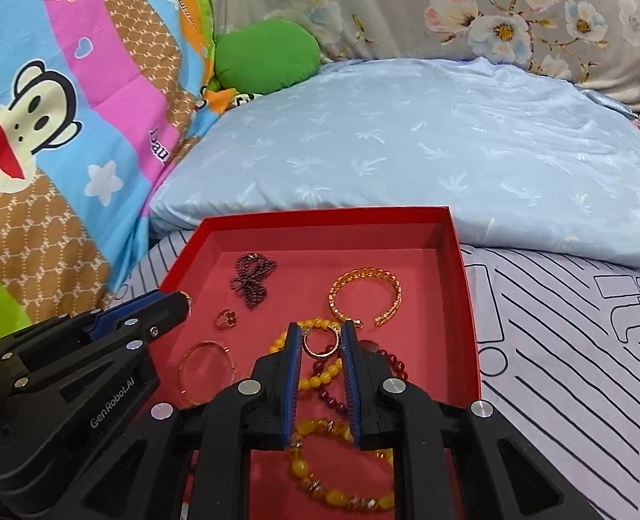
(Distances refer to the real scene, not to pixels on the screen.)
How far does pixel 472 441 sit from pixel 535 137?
46.0cm

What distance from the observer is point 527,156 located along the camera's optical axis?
0.941ft

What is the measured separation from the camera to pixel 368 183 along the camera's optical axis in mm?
293

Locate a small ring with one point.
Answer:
(225, 319)

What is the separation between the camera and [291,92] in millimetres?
668

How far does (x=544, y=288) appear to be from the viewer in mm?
195

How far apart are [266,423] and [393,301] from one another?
172 mm

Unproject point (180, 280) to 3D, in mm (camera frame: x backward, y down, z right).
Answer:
(-246, 19, -130)

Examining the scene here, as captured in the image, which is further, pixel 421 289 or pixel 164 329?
pixel 421 289

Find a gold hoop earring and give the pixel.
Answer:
(320, 343)

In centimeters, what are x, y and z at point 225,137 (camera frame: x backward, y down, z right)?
(-48.6, -23.1, -17.7)

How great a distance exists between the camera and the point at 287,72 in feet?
2.36

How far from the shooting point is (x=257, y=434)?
64 mm

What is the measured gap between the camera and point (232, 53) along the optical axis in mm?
660

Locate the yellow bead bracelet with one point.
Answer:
(317, 380)

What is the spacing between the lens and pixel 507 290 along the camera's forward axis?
0.20 m

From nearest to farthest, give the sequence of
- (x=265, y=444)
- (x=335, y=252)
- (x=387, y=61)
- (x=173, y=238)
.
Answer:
(x=265, y=444) < (x=335, y=252) < (x=173, y=238) < (x=387, y=61)

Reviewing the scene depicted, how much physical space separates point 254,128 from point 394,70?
0.49 meters

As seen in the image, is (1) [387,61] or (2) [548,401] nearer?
(2) [548,401]

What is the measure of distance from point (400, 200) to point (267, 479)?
0.844 ft
